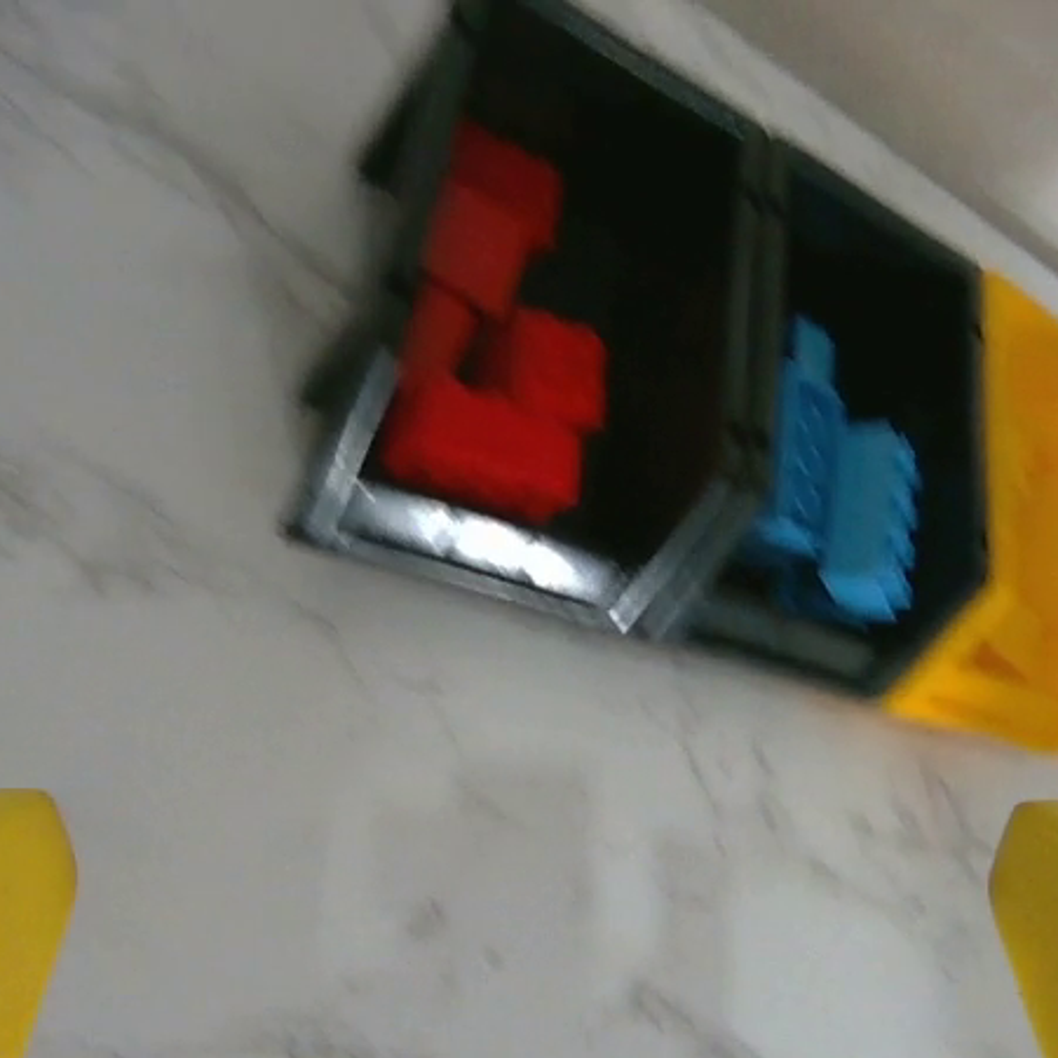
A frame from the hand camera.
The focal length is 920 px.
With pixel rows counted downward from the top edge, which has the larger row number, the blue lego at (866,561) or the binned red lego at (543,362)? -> The blue lego.
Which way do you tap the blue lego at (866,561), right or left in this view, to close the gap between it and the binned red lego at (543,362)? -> Left.
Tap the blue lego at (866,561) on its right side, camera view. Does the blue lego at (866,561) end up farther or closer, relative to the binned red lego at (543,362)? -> Closer.
